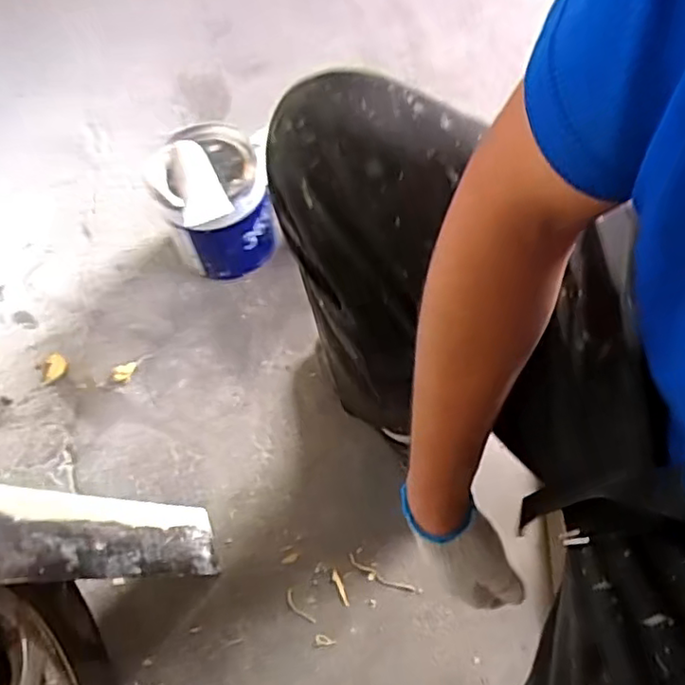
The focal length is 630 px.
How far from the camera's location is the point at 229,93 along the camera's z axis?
1221 mm

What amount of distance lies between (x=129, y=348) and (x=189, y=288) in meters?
0.124

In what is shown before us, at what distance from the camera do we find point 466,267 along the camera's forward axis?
35.1 centimetres

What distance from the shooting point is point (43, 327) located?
0.975 meters

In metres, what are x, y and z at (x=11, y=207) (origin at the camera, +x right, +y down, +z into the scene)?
(-0.548, -0.217, 1.120)

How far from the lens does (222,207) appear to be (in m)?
0.844

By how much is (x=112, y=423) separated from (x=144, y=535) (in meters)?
0.235

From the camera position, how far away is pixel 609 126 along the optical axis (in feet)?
0.883

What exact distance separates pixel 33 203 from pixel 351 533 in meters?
0.783

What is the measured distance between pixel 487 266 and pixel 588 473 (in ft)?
0.547

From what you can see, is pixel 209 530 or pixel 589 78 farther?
pixel 209 530

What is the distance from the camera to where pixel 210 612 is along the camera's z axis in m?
0.747

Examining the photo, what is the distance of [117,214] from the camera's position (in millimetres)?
1087

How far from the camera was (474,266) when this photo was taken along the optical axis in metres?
0.348

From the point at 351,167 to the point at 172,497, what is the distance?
0.549m

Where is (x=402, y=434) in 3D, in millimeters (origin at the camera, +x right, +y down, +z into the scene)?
(70, 108, 723)

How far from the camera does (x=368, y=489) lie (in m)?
0.823

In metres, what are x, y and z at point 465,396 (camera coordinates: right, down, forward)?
(0.078, 0.035, 0.396)

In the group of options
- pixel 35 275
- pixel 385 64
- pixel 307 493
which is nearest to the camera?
pixel 307 493

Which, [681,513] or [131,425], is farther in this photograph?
[131,425]

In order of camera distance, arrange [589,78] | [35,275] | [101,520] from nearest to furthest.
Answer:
1. [589,78]
2. [101,520]
3. [35,275]

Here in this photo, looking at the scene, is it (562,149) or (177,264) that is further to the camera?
(177,264)

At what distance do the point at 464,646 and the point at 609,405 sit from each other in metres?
0.438
